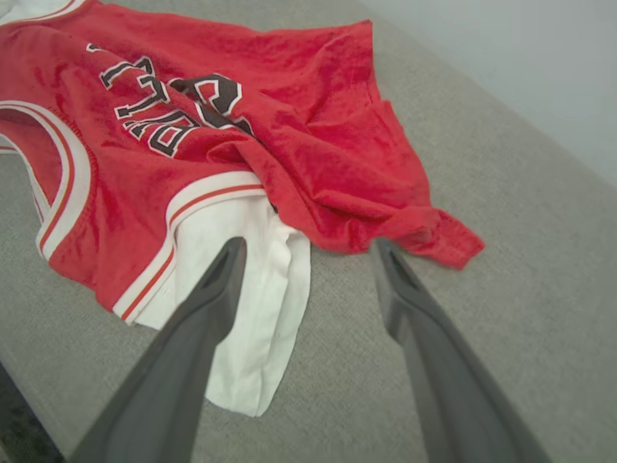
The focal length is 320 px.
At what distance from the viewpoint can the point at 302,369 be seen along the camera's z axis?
7.82 inches

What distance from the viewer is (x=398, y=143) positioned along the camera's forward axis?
0.264 m

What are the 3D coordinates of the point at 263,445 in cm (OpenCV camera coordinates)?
(-2.7, 12.8, 18.5)

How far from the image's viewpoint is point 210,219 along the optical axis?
0.684ft

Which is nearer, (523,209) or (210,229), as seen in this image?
(210,229)

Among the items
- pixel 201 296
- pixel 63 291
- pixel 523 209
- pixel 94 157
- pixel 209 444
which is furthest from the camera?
pixel 523 209

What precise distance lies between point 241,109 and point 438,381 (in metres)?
0.238

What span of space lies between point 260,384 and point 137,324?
3.51 inches

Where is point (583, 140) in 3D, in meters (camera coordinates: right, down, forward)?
(0.305, -0.101, 0.337)

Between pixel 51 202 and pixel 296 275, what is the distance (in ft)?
0.608

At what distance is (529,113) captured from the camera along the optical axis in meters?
0.331

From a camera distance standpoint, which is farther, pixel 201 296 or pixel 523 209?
pixel 523 209

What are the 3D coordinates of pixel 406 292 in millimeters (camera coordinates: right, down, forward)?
(25, 16, 81)

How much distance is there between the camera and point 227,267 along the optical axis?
93mm

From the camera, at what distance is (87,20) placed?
280 mm

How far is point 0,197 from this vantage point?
0.724 ft

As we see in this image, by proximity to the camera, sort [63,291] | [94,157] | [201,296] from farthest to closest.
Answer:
[94,157] → [63,291] → [201,296]

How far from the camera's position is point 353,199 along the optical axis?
0.232 meters

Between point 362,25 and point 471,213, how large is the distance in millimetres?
205

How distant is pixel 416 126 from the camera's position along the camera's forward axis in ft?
0.918

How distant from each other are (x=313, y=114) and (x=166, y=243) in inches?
6.28

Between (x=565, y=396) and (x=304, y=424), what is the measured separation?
182 mm

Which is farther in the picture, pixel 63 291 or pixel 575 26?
pixel 575 26
